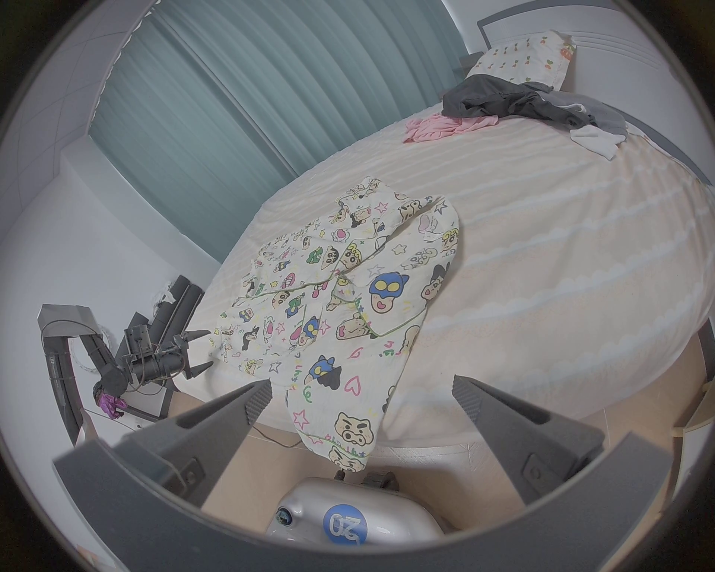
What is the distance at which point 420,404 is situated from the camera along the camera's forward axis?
6.63 inches

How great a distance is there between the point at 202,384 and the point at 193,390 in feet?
0.413

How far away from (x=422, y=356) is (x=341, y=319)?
122 millimetres

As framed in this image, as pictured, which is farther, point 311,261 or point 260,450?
point 260,450

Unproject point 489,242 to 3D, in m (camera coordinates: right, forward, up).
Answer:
(0.176, 0.221, 0.058)

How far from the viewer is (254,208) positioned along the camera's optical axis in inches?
67.14

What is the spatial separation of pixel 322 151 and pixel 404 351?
165.7 centimetres

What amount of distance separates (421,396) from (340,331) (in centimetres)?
13.2

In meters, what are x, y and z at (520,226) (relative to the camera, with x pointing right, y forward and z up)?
(0.220, 0.204, 0.079)

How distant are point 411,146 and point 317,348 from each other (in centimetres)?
67.5

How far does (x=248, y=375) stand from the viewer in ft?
1.042

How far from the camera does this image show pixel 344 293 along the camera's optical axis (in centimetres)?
29.3

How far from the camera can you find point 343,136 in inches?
49.59

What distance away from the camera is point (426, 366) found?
0.184m

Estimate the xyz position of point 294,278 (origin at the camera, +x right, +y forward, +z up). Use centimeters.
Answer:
(-13.9, 42.1, 1.7)

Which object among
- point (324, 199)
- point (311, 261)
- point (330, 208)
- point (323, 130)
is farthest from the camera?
point (323, 130)

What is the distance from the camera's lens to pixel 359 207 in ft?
1.373

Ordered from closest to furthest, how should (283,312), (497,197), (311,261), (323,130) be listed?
(497,197) < (283,312) < (311,261) < (323,130)

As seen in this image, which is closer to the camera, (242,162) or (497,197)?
(497,197)

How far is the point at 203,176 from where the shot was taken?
53.95 inches

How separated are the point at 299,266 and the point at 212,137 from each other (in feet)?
5.805

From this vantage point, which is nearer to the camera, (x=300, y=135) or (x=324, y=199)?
(x=324, y=199)

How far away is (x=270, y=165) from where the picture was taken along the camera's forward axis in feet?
4.595
